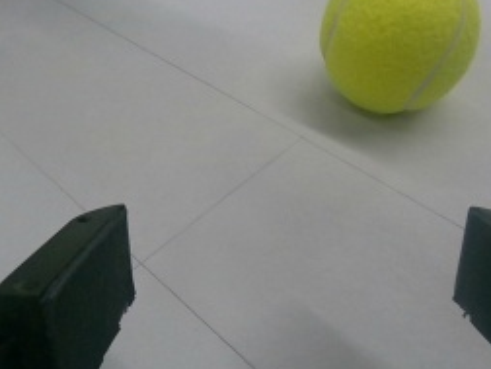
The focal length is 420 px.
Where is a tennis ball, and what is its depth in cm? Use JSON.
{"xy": [400, 26], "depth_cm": 15.9}
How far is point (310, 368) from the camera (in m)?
0.129
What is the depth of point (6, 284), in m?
0.066
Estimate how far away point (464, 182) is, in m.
0.178
